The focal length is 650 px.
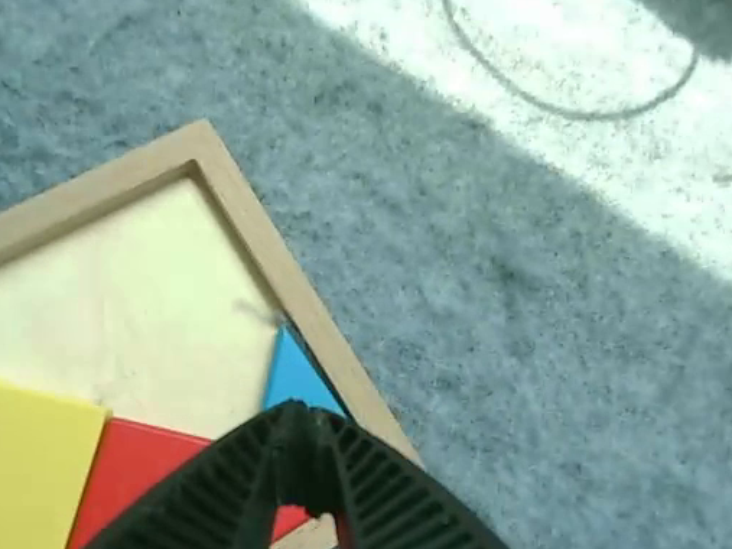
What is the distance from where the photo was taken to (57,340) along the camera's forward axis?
0.558 ft

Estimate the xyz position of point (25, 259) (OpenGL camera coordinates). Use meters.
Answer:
(-0.092, 0.004, -0.174)

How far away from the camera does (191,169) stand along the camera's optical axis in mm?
185

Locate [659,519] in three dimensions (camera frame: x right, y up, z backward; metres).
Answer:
(0.084, -0.070, -0.186)

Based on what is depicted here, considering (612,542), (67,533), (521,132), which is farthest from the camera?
(521,132)

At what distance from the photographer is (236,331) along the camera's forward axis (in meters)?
0.178

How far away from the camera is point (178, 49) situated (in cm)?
20.0

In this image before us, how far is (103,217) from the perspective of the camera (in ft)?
0.588

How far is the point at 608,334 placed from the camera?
20.0 centimetres

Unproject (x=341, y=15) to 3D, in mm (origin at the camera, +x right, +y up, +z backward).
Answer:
(-8, 83, -213)

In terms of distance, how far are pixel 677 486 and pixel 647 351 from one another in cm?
4.0

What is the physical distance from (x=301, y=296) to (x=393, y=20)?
0.328 feet

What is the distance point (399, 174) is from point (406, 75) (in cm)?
3.4

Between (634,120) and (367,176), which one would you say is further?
(634,120)

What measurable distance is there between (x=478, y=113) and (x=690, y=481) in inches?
5.06

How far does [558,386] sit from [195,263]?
4.36 inches

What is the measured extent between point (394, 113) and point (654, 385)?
0.377 ft

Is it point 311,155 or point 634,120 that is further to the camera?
point 634,120

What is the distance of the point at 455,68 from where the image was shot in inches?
8.49

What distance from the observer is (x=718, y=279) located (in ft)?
0.693

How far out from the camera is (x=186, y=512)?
0.299 ft

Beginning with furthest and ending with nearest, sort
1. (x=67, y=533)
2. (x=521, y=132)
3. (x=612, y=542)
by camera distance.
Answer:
(x=521, y=132) > (x=612, y=542) > (x=67, y=533)

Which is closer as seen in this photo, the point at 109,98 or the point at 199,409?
the point at 199,409
